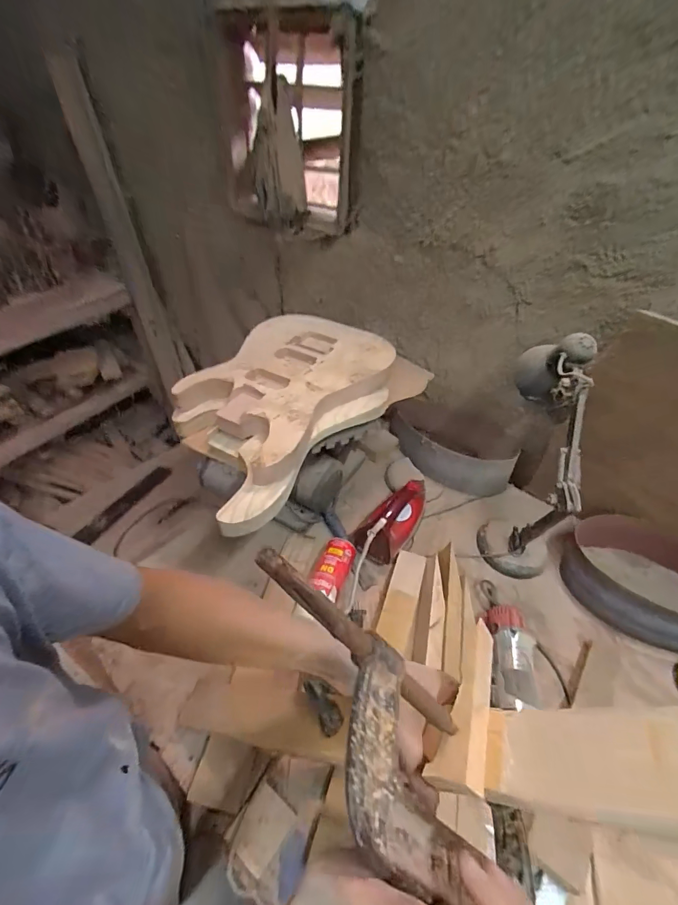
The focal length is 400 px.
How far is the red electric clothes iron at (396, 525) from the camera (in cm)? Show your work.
Edges: (423, 483), (366, 556)
Real span parallel to the image plane ≈ 19.6 cm
Span in pixels = √((423 − 366)² + (556 − 483)²) = 93 px
Depth = focal length × real span ÷ span in pixels = 400 × 19.6 ÷ 93 = 84.3 cm
